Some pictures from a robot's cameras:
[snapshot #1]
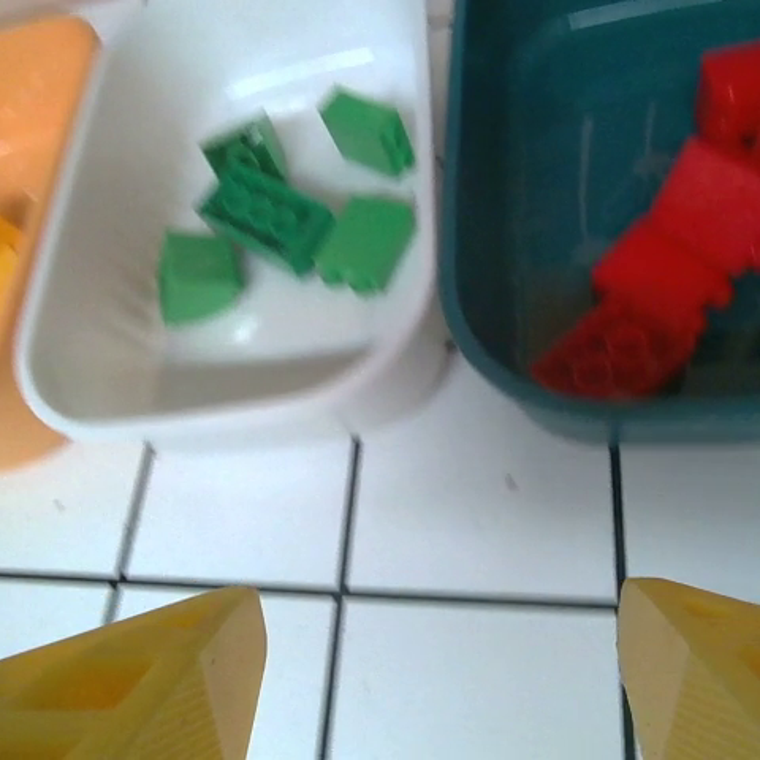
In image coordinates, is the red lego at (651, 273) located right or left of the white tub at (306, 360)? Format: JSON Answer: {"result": "right"}
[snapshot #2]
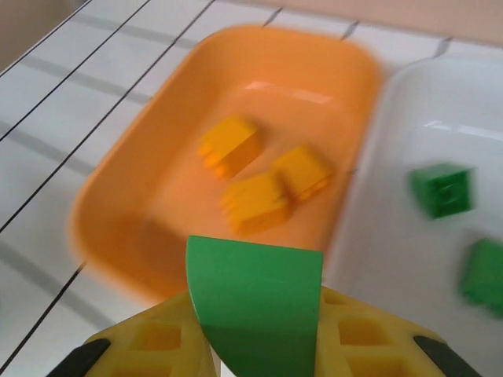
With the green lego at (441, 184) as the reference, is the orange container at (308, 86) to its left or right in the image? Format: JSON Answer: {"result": "left"}
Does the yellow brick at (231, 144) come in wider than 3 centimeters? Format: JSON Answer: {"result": true}
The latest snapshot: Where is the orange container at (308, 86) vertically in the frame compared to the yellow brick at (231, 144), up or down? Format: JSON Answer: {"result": "up"}
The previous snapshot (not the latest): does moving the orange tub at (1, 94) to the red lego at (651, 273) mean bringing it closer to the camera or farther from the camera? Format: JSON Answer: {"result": "closer"}
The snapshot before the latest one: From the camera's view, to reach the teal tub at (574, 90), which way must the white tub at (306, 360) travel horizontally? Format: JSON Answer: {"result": "right"}
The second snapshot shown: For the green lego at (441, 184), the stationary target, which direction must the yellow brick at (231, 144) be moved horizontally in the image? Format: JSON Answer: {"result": "right"}
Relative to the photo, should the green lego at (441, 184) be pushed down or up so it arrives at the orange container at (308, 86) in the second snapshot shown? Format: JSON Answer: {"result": "up"}
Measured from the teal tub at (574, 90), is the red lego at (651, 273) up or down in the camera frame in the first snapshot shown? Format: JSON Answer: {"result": "down"}
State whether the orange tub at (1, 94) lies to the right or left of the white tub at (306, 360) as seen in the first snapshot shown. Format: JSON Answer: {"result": "left"}
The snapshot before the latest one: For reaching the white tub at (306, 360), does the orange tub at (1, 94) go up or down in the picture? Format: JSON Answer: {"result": "down"}
